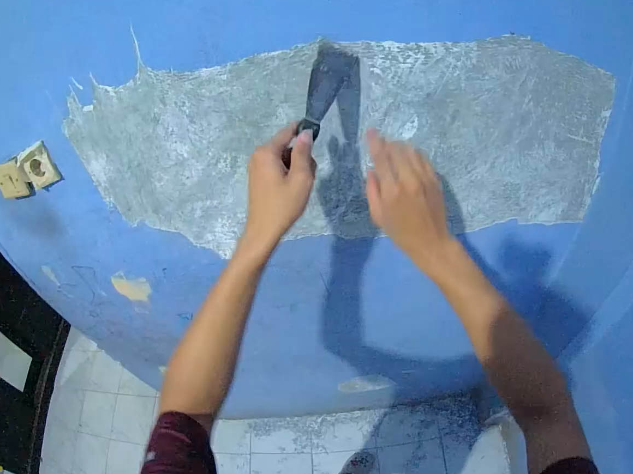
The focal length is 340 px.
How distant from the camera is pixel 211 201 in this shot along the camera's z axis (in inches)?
21.11

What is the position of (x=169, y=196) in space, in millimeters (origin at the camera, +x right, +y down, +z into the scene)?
(-245, -69, 521)

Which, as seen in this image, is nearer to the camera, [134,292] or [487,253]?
[487,253]

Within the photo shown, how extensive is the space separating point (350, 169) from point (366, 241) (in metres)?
0.16

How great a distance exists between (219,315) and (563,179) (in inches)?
25.10

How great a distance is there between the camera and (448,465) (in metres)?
1.15

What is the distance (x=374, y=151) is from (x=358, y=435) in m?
1.41

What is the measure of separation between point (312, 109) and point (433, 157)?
22.5 centimetres

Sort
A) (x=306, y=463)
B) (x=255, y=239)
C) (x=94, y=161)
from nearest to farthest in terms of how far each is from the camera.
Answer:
(x=255, y=239) < (x=94, y=161) < (x=306, y=463)

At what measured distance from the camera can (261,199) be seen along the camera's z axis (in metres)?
0.33

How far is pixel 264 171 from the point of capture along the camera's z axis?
1.084 feet

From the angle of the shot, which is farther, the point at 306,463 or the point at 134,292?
the point at 306,463

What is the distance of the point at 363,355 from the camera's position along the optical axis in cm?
96.3

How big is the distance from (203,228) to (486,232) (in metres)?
0.55

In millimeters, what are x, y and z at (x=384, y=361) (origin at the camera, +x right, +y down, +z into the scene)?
(218, 399, 1012)

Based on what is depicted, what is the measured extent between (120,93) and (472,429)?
1.73 m

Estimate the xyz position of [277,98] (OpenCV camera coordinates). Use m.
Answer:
(-0.052, -0.184, 0.418)

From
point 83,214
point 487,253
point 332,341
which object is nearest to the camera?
point 83,214

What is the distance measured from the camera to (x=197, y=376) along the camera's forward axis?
32.6cm

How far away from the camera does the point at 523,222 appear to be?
58.9cm

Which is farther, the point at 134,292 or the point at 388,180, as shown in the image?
the point at 134,292

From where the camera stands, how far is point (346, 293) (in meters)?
0.73

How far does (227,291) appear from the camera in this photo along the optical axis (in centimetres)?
33.7
